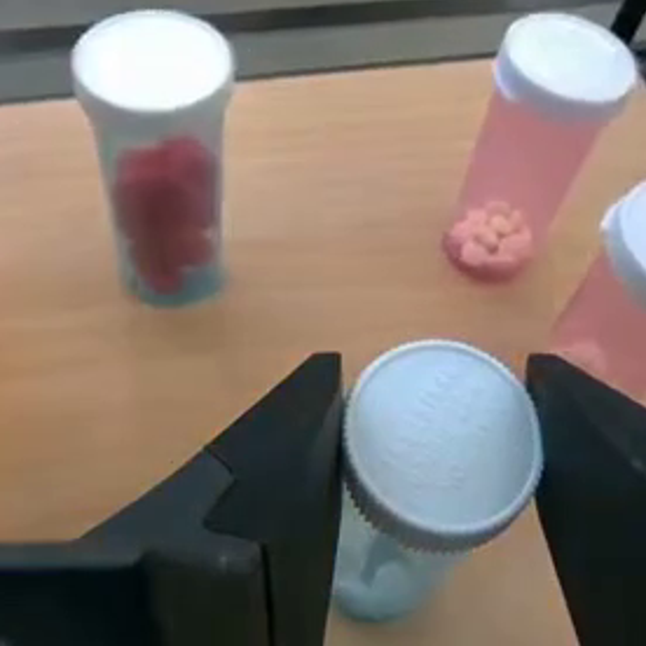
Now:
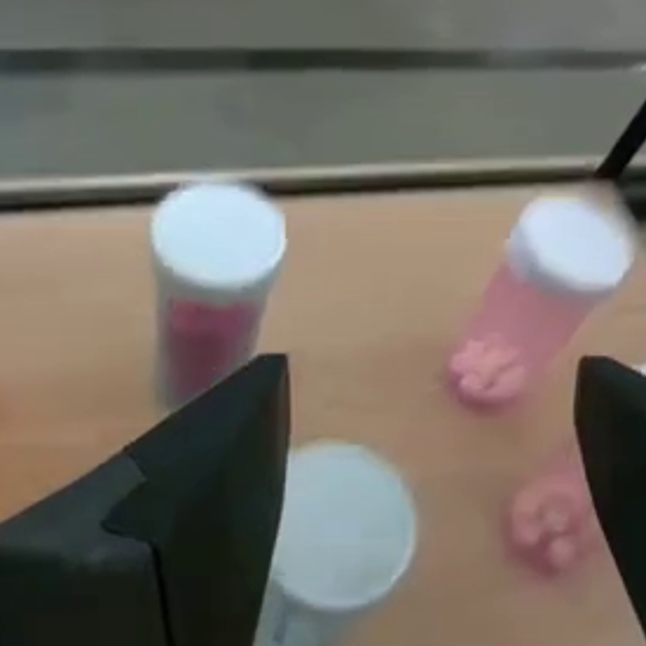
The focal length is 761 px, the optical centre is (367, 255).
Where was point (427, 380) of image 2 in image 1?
[425, 253]
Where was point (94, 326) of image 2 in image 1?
[56, 215]
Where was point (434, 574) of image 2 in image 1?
hidden
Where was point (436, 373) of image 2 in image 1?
[435, 243]
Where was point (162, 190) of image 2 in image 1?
hidden
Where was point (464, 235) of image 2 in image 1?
[461, 105]
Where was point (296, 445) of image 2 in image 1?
[281, 325]
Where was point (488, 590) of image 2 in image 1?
hidden
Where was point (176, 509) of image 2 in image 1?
on the gripper
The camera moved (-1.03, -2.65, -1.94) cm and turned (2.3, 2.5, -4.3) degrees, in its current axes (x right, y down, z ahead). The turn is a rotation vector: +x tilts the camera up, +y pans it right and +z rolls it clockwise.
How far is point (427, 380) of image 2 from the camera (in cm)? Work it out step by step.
Match in image 1: (425, 253)
Lens distortion: small
With the camera's turn undone = (425, 253) rotated by (-2.3, -2.5, 4.3) degrees = (391, 287)
Disparity in y = 287 - 380 = -93 px
Pixels from centre = 287 - 255 = 32 px
Depth = (focal length × move down - pixels from centre × move ahead) / disparity = (761 × (-2.65) - 32 × (-1.94)) / (-93) = (-2016.65 - (-62.08)) / (-93) = -1954.57 / (-93) = 21.0 cm
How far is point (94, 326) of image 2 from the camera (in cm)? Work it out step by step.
Match in image 1: (56, 215)
Lens distortion: small
With the camera's turn undone = (56, 215) rotated by (-2.3, -2.5, 4.3) degrees = (20, 220)
Disparity in y = 220 - 326 = -106 px
Pixels from centre = 220 - 255 = -35 px
Depth = (focal length × move down - pixels from centre × move ahead) / disparity = (761 × (-2.65) - (-35) × (-1.94)) / (-106) = (-2016.65 - 67.9) / (-106) = -2084.55 / (-106) = 19.7 cm
